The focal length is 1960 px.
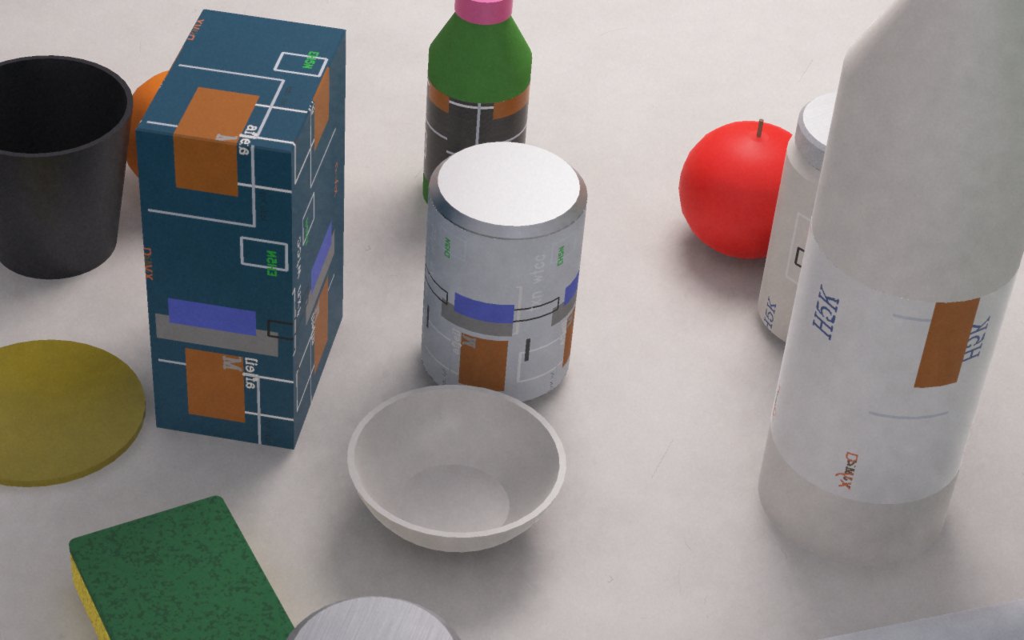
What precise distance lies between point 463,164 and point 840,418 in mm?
215

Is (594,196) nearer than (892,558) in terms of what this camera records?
No

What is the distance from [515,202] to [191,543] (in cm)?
21.2

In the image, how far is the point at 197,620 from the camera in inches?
31.63

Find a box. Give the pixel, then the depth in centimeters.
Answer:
[244,225], 84.0 centimeters

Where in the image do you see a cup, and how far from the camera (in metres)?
(67, 186), 0.961 metres

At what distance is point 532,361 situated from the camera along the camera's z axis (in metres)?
0.936

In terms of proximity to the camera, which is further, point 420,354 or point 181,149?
point 420,354

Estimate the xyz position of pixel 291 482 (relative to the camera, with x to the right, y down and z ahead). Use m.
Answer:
(-0.102, 0.075, 0.905)

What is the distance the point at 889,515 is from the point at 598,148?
1.117 feet

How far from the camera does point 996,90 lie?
0.736 metres

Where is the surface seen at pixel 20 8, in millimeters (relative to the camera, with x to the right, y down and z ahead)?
(-302, -191, 1203)

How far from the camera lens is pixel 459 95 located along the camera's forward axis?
1016 mm

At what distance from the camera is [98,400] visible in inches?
36.75

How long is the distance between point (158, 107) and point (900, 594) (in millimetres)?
389

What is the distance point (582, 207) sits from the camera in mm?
904

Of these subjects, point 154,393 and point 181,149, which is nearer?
point 181,149

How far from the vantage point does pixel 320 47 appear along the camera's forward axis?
0.874 meters

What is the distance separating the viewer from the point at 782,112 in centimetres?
116.9
